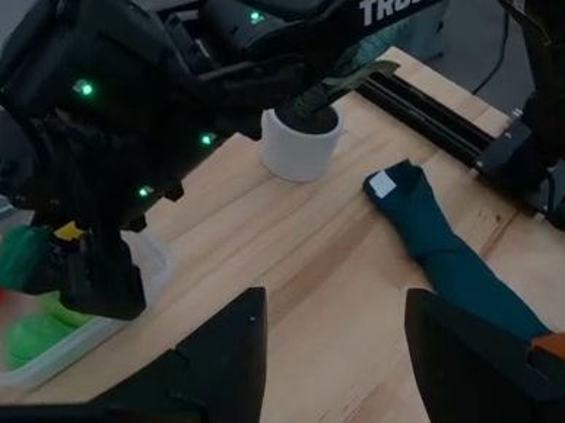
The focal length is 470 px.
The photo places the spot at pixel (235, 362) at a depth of 2.8 inches.
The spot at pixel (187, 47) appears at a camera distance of 11.1 inches.
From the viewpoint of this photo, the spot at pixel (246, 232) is 21.4 inches away.
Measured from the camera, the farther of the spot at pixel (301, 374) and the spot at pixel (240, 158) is the spot at pixel (240, 158).
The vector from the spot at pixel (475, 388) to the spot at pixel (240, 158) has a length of 22.3 inches.
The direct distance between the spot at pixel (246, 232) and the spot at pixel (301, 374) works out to 6.9 inches.
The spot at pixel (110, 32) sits 9.9 inches from the camera.
